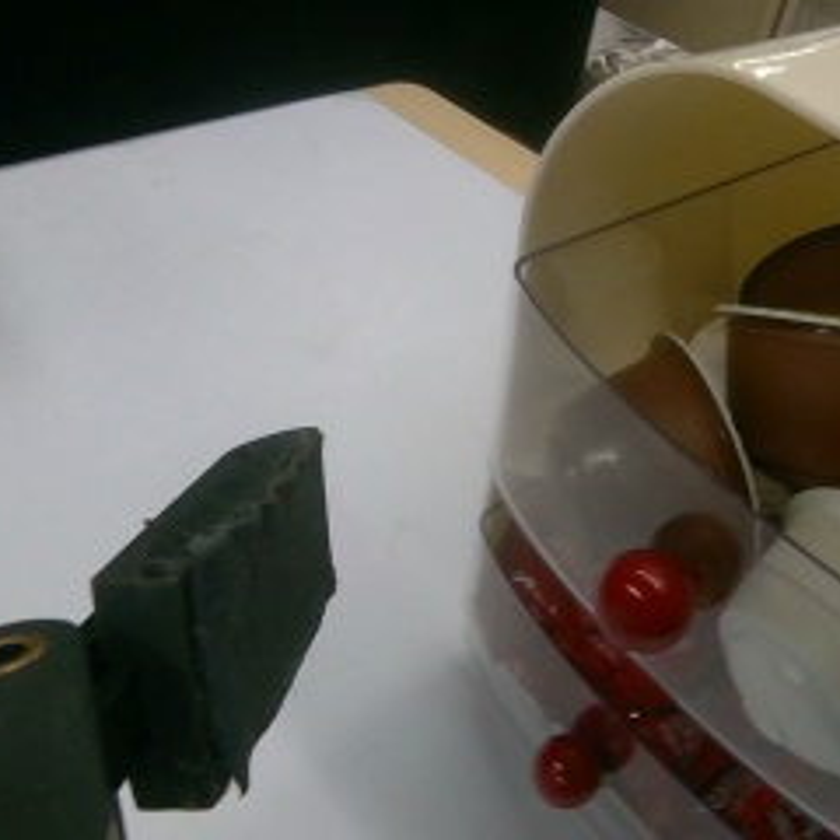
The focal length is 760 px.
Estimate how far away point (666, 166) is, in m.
0.151
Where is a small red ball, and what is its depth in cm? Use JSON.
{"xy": [645, 596], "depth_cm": 12.3}
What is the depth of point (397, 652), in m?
0.260
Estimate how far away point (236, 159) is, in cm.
46.3
